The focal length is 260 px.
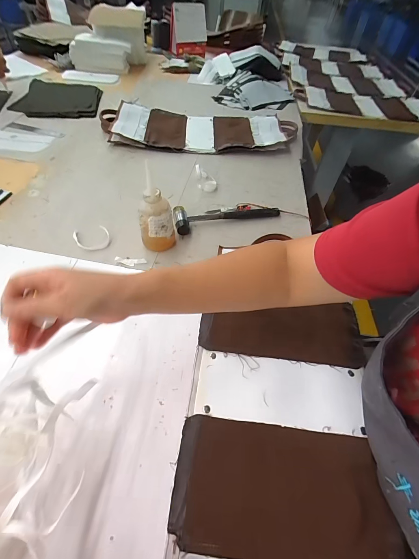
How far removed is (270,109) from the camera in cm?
97.9

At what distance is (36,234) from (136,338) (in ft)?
1.068

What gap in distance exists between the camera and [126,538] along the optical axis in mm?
267

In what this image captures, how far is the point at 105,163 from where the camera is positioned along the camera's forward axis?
72.1 cm

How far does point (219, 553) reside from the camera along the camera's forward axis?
257 mm

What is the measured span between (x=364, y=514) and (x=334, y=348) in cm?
18.9

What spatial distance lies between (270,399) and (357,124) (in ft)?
3.468

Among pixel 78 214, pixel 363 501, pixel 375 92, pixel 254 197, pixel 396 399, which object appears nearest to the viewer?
pixel 396 399

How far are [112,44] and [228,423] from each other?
4.540 ft

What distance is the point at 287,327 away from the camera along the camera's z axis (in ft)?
1.364

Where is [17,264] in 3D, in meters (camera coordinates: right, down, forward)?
(-0.351, -0.027, 0.479)

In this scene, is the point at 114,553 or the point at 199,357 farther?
the point at 199,357

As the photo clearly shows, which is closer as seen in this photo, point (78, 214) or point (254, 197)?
point (78, 214)

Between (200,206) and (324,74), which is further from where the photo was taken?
(324,74)

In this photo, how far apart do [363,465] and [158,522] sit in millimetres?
240

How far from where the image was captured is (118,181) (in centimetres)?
65.1

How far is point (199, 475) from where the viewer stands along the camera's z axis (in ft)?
0.984

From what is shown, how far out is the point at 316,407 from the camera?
1.146ft

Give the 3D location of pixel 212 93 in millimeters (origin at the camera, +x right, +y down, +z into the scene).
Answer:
(15, -820, 1160)

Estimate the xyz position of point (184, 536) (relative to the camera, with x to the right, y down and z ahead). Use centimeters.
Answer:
(-2.5, 25.7, 26.3)

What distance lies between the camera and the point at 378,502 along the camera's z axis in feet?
0.963

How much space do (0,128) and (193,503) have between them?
3.490ft

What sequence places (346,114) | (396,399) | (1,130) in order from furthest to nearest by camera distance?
(346,114), (1,130), (396,399)
